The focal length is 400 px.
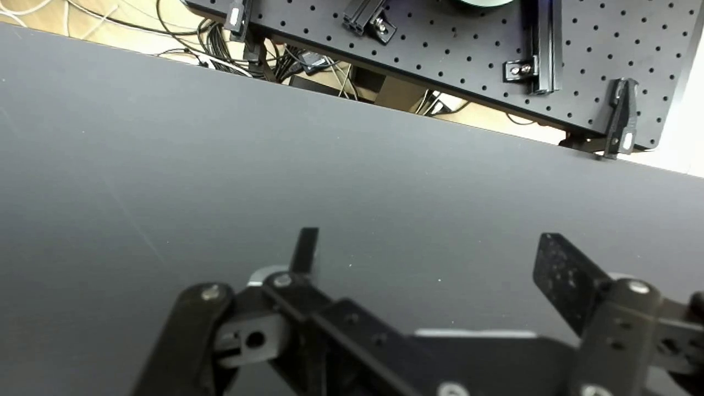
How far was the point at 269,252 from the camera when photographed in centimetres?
52.2

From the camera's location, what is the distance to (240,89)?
51.2 cm

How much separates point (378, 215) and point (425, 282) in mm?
110

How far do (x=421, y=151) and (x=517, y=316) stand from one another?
259mm

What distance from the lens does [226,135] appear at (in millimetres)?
512

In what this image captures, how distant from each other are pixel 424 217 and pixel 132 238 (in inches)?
14.72

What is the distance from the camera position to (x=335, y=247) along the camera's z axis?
20.80 inches

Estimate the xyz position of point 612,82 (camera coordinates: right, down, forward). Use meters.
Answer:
(0.343, -0.156, 0.536)

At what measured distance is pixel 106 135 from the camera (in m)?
0.500

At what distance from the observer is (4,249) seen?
0.494 meters

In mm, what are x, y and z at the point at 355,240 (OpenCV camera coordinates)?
(2, 53, 530)

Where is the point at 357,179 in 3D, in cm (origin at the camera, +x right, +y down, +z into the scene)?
(0.5, -2.7, 52.7)

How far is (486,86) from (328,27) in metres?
0.219

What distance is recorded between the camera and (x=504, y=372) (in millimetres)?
85

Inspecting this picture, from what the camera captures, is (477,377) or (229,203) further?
(229,203)

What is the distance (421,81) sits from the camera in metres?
0.534

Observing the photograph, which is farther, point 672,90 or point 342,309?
point 672,90

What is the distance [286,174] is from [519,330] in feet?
1.234

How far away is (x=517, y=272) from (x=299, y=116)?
35.6 centimetres

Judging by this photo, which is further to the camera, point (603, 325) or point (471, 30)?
point (471, 30)

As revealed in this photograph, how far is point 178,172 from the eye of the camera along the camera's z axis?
50.9 centimetres
